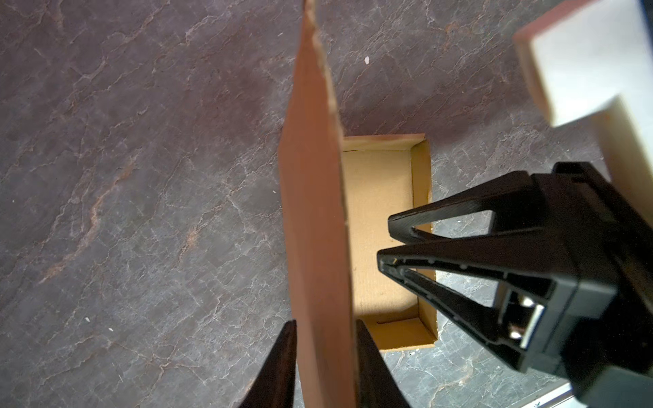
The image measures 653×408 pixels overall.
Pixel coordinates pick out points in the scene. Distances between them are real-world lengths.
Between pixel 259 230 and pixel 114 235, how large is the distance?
16.7cm

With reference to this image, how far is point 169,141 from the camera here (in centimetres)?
25.9

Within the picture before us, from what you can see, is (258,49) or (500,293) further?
(258,49)

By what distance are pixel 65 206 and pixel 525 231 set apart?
0.416m

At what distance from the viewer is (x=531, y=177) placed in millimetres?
124

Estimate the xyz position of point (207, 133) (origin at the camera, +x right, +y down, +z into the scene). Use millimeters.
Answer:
(-130, -73, 258)

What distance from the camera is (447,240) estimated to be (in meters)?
0.114

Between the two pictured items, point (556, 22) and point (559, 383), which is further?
point (559, 383)

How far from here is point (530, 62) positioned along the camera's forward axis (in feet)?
0.241

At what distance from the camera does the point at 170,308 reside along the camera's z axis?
272 millimetres

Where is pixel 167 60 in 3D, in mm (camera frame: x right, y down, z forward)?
(-172, -147, 253)

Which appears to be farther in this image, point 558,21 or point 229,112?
point 229,112

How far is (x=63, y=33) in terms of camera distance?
250 mm

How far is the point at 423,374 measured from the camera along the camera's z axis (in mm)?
280

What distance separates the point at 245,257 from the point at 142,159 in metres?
0.155

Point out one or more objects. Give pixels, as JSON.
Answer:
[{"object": "upright lid", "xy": [315, 211]}]

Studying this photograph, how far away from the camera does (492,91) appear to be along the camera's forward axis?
257 mm

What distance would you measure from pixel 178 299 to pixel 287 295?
12.9 centimetres
